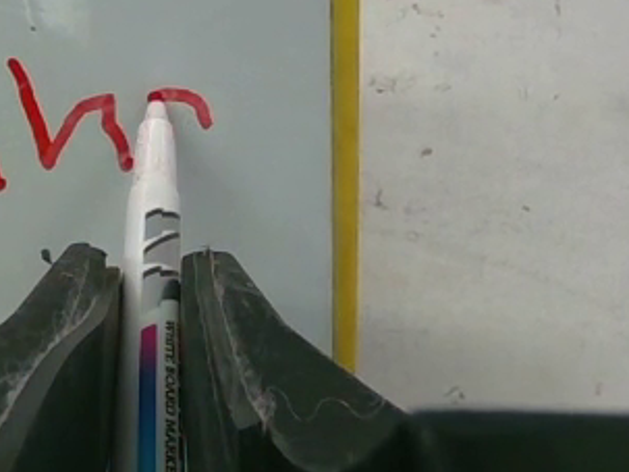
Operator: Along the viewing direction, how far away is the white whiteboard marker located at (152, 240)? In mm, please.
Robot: 146 millimeters
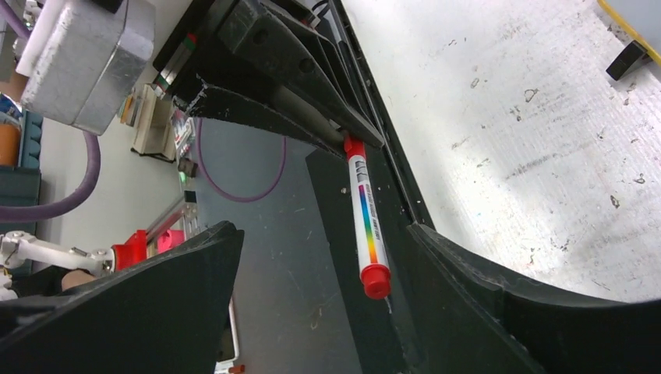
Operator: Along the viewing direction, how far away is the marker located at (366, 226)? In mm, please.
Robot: 136 millimeters
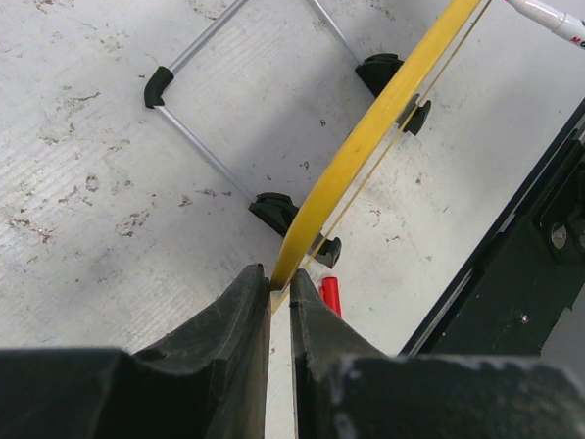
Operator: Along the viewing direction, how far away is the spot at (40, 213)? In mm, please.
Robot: 230 millimeters
